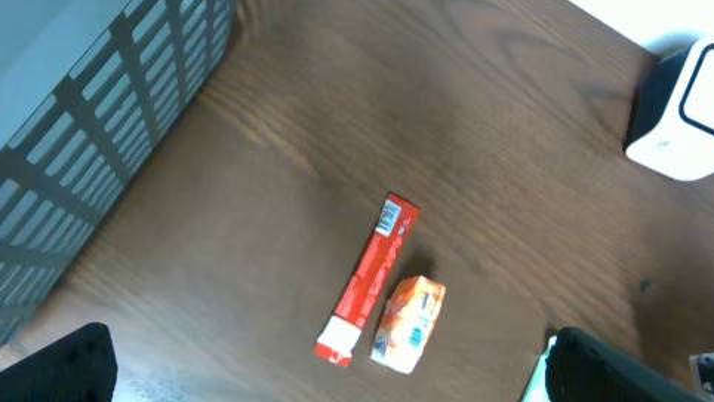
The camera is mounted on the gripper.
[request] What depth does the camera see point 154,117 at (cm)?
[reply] 34.0 cm.
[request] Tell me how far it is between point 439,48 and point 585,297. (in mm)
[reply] 292 mm.
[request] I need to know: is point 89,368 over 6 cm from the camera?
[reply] Yes.
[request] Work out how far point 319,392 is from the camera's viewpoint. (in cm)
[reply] 40.7 cm.
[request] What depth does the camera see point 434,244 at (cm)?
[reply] 45.9 cm.
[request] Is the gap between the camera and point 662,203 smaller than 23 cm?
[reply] No.
